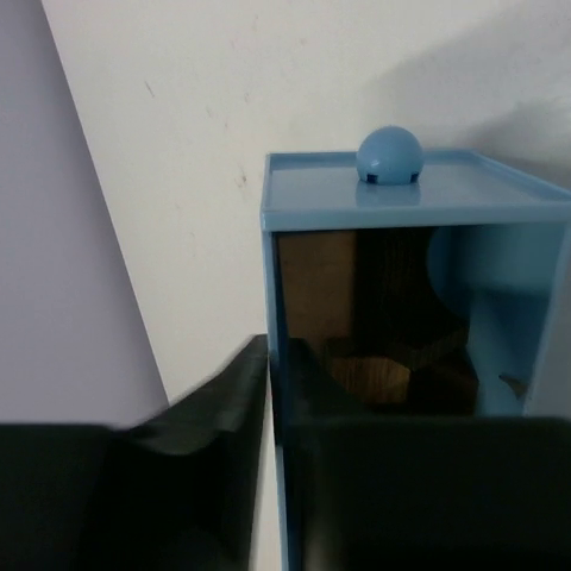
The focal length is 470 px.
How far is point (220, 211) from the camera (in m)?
0.319
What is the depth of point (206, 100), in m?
0.294
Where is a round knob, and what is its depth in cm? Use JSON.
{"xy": [389, 155], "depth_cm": 12.8}
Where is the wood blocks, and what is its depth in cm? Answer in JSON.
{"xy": [320, 280], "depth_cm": 15.5}
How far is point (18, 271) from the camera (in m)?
0.495
